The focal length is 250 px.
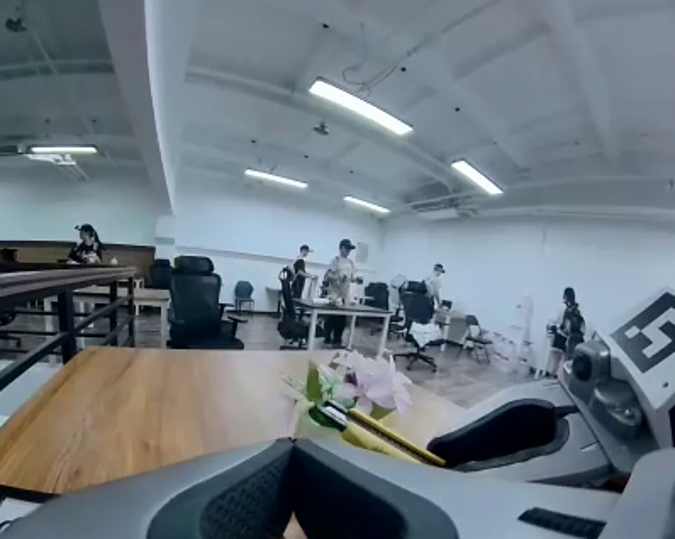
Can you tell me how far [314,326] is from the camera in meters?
2.808

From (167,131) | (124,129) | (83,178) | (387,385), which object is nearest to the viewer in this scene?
(387,385)

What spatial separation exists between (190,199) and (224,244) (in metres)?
1.292

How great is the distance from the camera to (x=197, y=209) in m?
5.174

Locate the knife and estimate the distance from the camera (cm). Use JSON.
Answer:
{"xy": [387, 438], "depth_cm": 13.9}

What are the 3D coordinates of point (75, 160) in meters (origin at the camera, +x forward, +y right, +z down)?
(3.175, -4.595, -2.323)

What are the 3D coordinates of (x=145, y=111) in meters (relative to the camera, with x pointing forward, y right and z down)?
(1.443, -1.308, -1.232)

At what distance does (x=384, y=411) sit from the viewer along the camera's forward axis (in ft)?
1.000

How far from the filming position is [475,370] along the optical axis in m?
3.828

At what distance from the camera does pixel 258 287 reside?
5.740 m

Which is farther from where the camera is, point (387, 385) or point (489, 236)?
point (489, 236)

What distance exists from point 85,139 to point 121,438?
5543 mm

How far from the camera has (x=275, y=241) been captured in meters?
5.974

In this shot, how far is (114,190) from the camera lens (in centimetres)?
412.9

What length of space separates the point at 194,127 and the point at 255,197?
224.8cm

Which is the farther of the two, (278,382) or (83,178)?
(83,178)

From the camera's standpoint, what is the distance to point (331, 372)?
13.24 inches

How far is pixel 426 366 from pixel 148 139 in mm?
4386
